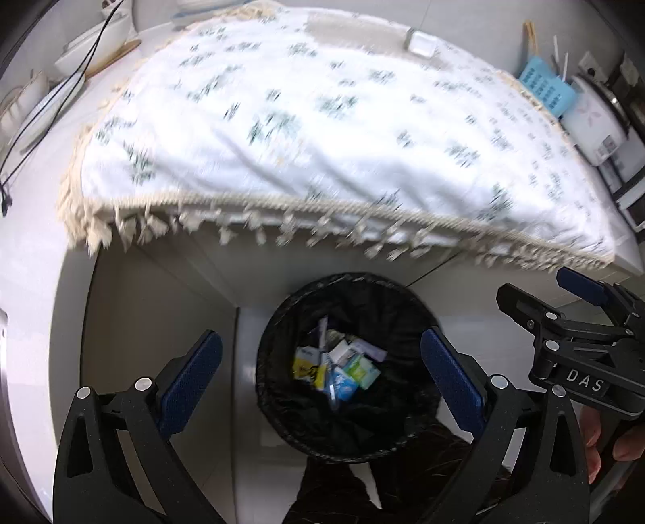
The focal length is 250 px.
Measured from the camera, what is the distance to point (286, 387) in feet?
1.30

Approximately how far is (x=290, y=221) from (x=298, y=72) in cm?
15.5

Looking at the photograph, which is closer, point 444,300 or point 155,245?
point 155,245

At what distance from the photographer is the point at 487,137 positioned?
0.648 ft

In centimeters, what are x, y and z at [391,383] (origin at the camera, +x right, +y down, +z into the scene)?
(13.1, 21.8, 40.5)

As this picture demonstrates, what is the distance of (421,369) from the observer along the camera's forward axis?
14.06 inches

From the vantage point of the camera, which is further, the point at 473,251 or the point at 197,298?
the point at 197,298

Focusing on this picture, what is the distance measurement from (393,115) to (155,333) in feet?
1.27

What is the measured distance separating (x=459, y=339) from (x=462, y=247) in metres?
0.95

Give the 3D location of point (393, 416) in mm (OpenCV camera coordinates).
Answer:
(115, 236, 323)

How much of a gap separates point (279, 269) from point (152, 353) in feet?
0.83

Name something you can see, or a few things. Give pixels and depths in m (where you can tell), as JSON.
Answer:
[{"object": "tasselled fringe", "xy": [288, 227], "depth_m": 0.205}, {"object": "white appliance", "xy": [596, 116]}, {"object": "black liner", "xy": [383, 309], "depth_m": 0.409}, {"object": "blue basket", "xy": [546, 86]}, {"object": "pale purple wrapper", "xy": [368, 351], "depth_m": 0.509}]

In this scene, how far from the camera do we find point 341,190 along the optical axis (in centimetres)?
16.9

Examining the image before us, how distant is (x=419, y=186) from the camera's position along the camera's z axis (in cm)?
16.9

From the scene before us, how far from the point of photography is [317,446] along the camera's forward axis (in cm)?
27.2

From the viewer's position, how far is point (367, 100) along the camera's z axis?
0.596ft

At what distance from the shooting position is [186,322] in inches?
15.87

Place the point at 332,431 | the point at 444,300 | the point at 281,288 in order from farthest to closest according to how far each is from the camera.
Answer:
the point at 444,300 > the point at 281,288 > the point at 332,431
